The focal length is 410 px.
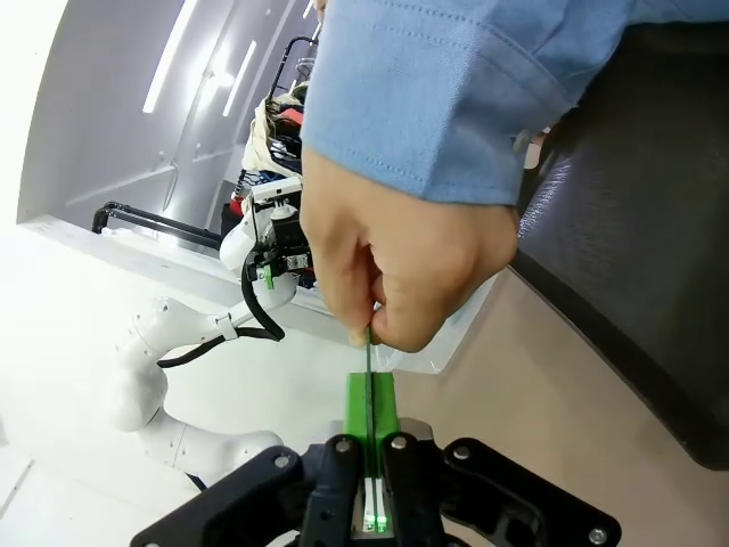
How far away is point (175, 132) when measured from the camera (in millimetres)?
3571

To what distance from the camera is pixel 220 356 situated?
1833 millimetres

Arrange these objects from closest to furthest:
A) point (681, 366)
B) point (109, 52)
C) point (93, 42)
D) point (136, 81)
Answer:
point (681, 366) → point (93, 42) → point (109, 52) → point (136, 81)

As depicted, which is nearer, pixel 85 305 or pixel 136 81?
pixel 85 305

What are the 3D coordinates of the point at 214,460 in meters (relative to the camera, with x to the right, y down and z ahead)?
(-0.320, 0.383, 0.779)

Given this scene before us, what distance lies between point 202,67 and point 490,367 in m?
4.146

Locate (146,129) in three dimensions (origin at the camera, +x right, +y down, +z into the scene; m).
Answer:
(-1.777, -1.235, 2.858)

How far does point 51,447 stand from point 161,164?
267.3cm

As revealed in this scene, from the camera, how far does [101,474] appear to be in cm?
219.8

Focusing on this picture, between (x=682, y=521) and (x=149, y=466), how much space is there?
2690 millimetres

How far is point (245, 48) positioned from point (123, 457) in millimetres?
4838

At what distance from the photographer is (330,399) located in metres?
1.938

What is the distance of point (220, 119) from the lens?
16.060 feet

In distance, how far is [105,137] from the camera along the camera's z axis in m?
2.246

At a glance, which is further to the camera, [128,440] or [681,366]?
[128,440]

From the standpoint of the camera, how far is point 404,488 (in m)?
0.102

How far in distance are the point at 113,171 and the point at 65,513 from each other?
2.561 m

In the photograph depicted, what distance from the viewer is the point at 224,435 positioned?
32.94 inches

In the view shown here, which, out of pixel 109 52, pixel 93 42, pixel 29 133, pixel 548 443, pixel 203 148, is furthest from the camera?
pixel 203 148

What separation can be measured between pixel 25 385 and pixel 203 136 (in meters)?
3.529

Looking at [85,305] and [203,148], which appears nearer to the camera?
[85,305]

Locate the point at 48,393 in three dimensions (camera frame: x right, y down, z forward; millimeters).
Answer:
(-1924, 683, 1901)

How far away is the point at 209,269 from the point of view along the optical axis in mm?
2051
